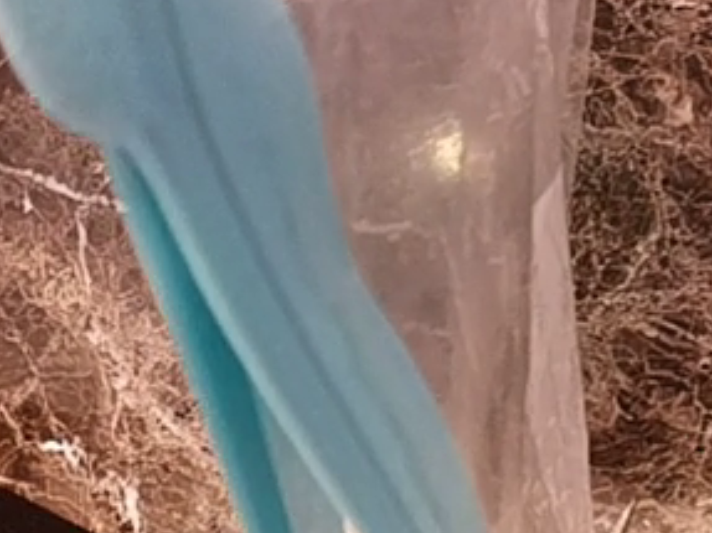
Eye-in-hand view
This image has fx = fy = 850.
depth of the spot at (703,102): 0.246 metres.
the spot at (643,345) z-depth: 0.249 metres.
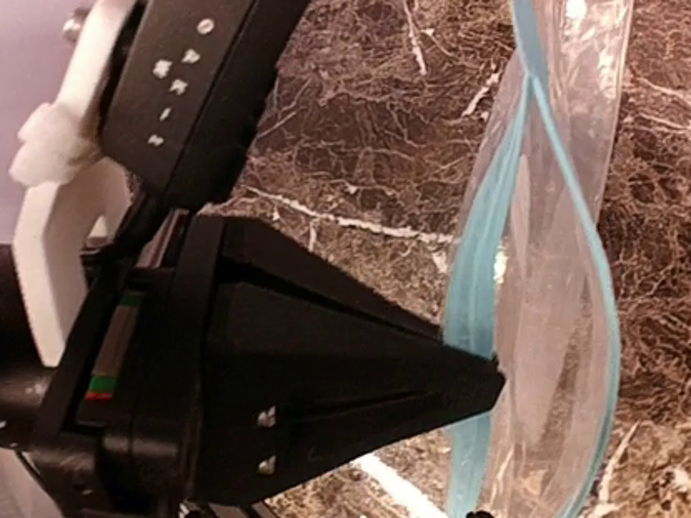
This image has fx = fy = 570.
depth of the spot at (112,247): 0.122 metres.
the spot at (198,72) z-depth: 0.079 metres.
